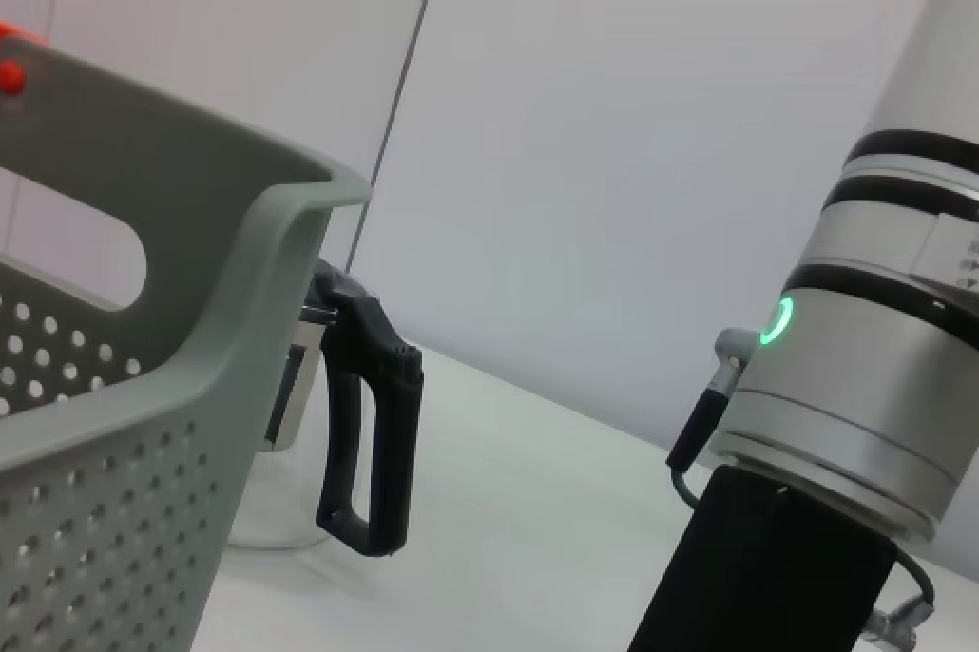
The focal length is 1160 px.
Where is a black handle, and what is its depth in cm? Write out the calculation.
Position in the image: (362, 346)
Endpoints: (366, 556), (374, 299)
Apparent span = sqrt((374 - 366)^2 + (556 - 299)^2) = 257 px
Physical span: about 10.9 cm
Depth = focal length * physical span / apparent span = 1160 * 10.9 / 257 = 49.2 cm
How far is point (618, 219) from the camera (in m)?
0.84
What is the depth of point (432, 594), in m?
0.53
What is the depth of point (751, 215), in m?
0.81
